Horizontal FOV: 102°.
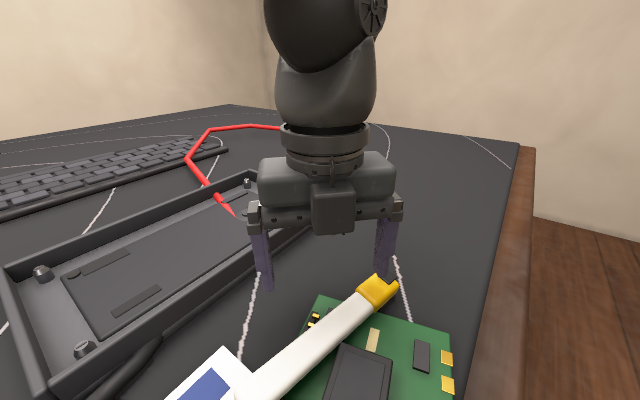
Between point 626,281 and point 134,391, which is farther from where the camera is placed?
point 626,281

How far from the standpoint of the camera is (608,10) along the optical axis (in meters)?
1.268

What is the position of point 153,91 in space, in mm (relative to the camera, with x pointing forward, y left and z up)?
(1954, 1258, 820)

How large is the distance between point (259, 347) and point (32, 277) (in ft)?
1.075

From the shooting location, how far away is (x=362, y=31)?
14.7cm

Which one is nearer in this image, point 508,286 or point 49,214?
point 508,286

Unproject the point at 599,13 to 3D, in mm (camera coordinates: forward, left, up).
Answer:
(1288, -1392, 929)

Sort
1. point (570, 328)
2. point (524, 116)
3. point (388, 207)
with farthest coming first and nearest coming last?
point (524, 116)
point (570, 328)
point (388, 207)

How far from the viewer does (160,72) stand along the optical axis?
195.6 centimetres

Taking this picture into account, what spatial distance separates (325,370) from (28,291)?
14.82 inches

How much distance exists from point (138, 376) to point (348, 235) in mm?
309

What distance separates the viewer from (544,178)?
167.9cm

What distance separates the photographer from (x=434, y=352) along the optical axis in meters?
0.256

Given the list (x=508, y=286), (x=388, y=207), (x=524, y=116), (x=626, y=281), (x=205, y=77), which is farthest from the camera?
(x=205, y=77)

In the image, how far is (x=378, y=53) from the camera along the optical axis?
198.3 centimetres

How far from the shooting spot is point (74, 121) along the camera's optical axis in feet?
5.417

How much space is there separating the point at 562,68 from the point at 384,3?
193.4cm

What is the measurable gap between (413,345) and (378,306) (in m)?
0.049

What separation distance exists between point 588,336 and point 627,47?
139.6cm

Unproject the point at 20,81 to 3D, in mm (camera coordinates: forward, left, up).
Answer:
(1431, 1658, 656)

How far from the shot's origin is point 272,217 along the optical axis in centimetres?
20.8

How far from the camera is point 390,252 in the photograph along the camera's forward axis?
0.859 ft

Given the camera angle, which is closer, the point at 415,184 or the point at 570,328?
the point at 415,184
